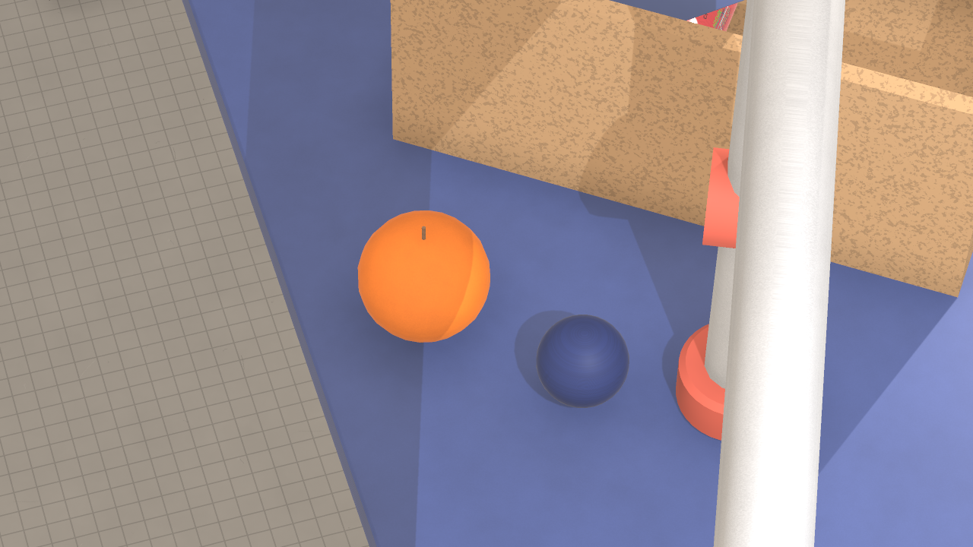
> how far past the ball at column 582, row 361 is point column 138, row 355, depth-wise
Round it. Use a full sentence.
The offset in depth of point column 138, row 355 relative to the ball at column 582, row 361 is 1.0 m.
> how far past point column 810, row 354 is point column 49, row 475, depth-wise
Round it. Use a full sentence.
The offset in depth of point column 49, row 475 relative to point column 810, row 354 is 1.4 m.
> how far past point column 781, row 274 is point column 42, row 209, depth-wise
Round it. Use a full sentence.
The offset in depth of point column 42, row 209 relative to point column 781, row 274 is 1.6 m.
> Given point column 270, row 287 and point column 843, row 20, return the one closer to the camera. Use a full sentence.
Of point column 270, row 287 and point column 843, row 20, the camera is closer to point column 843, row 20.
